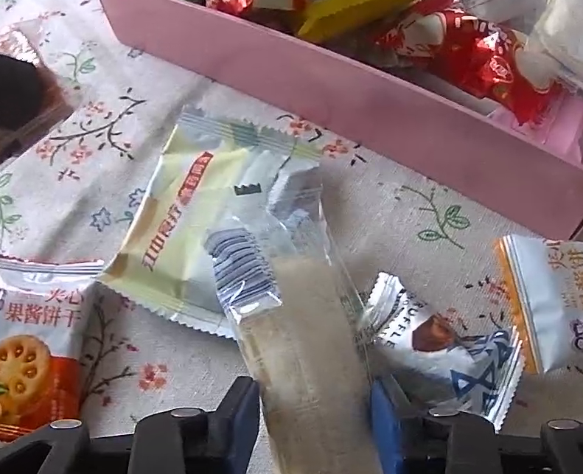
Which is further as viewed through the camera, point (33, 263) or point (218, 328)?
point (33, 263)

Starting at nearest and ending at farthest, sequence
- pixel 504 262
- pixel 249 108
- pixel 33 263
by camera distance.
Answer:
pixel 504 262, pixel 33 263, pixel 249 108

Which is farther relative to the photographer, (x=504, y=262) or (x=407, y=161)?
(x=407, y=161)

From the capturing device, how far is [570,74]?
17.0cm

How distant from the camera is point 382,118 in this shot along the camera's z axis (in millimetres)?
204

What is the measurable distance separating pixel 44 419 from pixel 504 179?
184mm

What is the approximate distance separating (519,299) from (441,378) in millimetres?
38

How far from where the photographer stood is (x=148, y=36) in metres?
0.25

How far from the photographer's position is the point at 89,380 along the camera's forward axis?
183mm

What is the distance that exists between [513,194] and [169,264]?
5.00 inches

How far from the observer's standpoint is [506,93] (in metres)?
0.19

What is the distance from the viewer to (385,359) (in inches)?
6.37

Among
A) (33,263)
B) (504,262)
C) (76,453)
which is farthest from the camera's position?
(33,263)

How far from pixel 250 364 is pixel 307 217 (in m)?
0.07

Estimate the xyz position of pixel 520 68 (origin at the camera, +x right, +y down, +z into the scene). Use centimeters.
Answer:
(8.6, -6.5, 19.0)

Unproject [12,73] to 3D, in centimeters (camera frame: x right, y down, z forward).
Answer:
(-6.4, -3.8, 11.1)

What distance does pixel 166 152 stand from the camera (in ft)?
0.72

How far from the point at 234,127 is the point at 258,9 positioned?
4.9cm

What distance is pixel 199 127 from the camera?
0.22m

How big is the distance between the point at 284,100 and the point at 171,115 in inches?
2.04

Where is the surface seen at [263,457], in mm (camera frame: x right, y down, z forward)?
(-9, 70, 165)

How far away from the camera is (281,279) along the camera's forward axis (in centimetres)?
14.8

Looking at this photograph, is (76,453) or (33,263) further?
(33,263)
